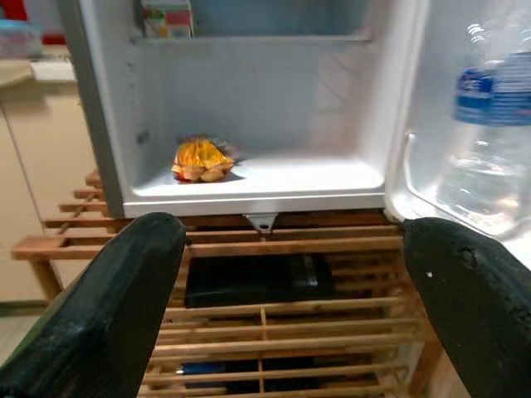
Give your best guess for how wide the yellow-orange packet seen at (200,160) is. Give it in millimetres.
82mm.
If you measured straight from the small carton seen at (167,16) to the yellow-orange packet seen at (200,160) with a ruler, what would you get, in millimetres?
203mm.
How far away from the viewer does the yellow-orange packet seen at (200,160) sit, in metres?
0.458m.
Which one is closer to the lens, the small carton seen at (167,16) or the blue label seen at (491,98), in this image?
The blue label.
